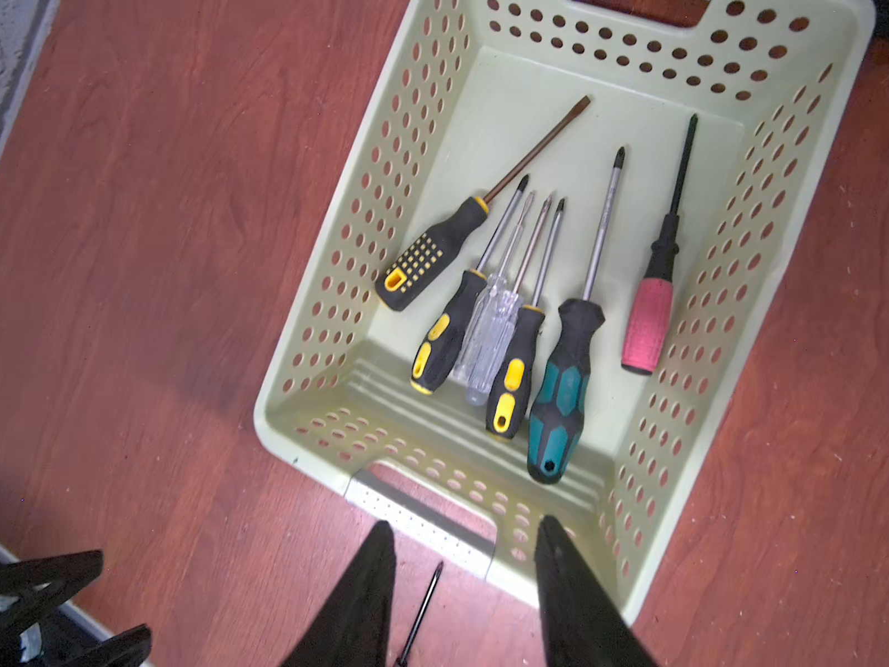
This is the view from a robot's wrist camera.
**Is the bin at (x=530, y=81) leftward or rightward of the gripper? Answer in a sentence.**
To grasp the bin at (x=530, y=81), the jaws have to slide right.

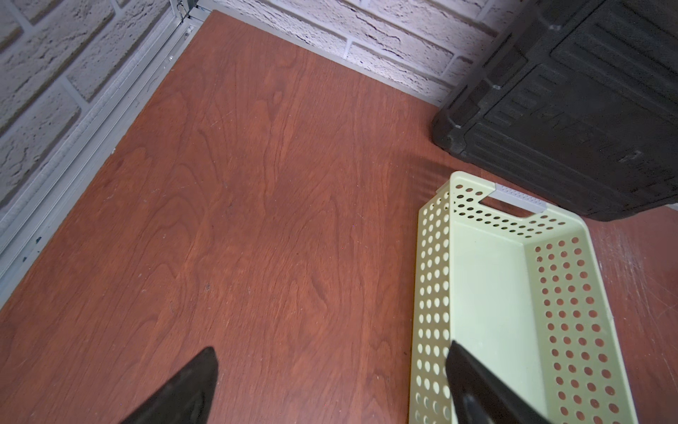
**Is the bin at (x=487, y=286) leftward or rightward of the gripper? Answer in a sentence.**
To grasp the bin, the jaws have to slide right.

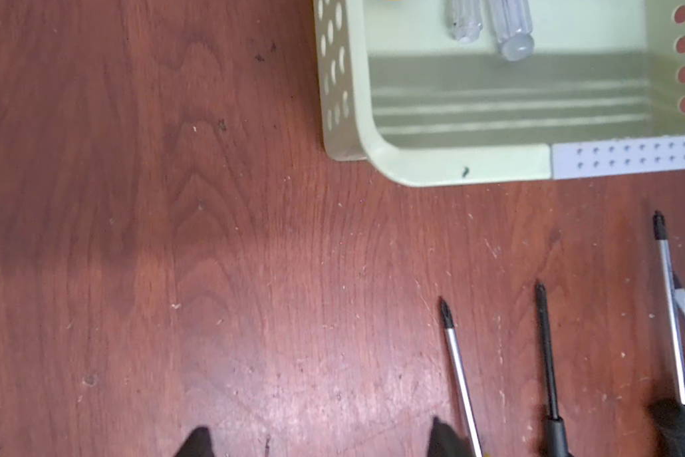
**Is the pale green bin at (x=457, y=165) leftward or rightward of the gripper? Answer in a sentence.**
To grasp the pale green bin at (x=457, y=165), the jaws have to slide right.

